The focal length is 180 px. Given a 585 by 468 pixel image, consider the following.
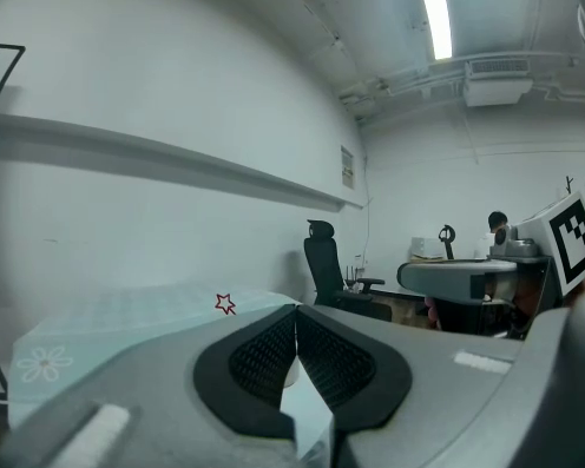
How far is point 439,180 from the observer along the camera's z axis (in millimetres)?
2133

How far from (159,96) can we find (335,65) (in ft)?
7.07

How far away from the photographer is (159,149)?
76.7cm

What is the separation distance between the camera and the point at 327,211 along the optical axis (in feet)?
7.37

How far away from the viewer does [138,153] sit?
0.73 m

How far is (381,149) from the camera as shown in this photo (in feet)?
8.75

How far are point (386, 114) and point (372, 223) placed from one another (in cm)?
196.6

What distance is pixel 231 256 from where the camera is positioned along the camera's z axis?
1.24m

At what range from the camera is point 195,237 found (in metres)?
1.03

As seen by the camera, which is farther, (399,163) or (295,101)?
(399,163)

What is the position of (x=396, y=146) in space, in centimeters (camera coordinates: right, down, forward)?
(175.6, -144.2, 250.0)

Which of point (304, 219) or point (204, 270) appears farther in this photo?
point (304, 219)

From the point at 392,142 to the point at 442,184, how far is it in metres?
1.10

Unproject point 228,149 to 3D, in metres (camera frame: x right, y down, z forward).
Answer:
(-0.403, -0.523, 0.995)

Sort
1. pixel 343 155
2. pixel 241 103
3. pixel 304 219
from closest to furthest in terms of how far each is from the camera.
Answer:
pixel 241 103 → pixel 304 219 → pixel 343 155

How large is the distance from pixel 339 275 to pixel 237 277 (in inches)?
34.98

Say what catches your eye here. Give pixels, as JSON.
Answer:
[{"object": "star", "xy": [225, 304]}]

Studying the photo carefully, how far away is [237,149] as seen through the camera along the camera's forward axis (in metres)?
1.05
